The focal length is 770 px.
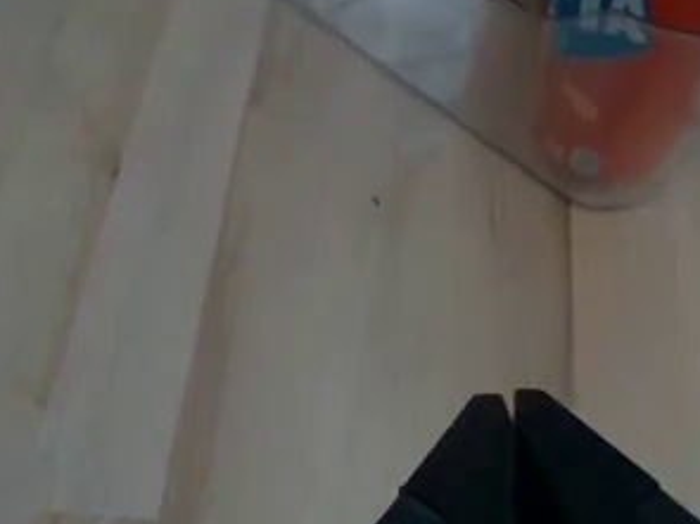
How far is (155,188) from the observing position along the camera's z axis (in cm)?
32.7

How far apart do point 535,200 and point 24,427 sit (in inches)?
8.30

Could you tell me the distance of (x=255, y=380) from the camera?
11.11 inches

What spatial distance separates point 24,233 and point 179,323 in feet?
0.255

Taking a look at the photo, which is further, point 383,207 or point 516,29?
point 516,29

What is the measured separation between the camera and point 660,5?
0.217 m

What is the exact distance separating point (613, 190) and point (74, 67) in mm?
244

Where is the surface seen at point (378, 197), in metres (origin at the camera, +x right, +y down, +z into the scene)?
(0.012, -0.026, 0.318)

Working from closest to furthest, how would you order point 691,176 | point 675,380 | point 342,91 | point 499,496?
point 499,496 → point 675,380 → point 691,176 → point 342,91

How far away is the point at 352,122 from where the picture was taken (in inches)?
13.34

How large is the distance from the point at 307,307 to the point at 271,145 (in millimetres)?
79

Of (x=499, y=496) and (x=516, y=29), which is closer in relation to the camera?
(x=499, y=496)

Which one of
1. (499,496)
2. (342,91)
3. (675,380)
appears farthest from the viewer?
(342,91)

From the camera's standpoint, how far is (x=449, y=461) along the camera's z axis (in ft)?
0.263

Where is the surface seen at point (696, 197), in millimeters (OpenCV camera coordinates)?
(144, -27, 310)

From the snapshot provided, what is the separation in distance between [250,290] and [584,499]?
23.9 cm

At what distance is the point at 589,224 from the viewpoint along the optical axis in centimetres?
30.7

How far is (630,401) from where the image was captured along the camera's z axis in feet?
0.882

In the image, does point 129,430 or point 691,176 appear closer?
point 129,430

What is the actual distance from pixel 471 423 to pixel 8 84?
0.331 m

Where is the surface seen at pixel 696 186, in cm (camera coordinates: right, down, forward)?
(14.5, -3.2, 31.3)

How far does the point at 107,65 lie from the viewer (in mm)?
362

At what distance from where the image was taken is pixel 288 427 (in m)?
0.273
